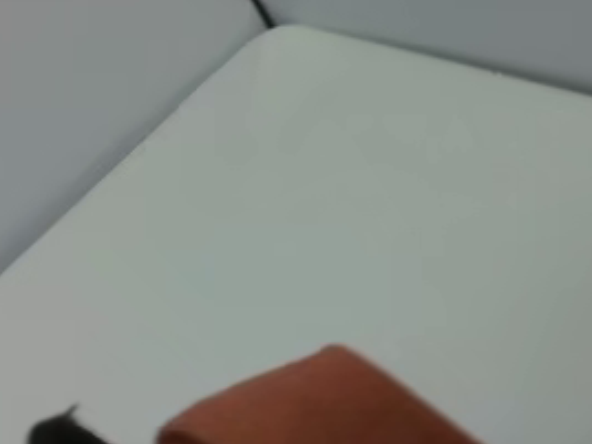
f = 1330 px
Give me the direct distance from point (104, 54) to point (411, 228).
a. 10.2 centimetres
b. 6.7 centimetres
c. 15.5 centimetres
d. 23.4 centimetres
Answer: d. 23.4 centimetres
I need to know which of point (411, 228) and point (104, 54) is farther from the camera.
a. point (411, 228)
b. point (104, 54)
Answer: b. point (104, 54)
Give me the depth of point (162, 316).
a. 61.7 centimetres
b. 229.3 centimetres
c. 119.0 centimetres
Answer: a. 61.7 centimetres
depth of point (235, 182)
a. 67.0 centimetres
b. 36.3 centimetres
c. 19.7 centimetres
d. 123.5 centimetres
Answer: a. 67.0 centimetres
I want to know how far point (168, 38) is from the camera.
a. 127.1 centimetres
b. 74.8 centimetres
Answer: b. 74.8 centimetres
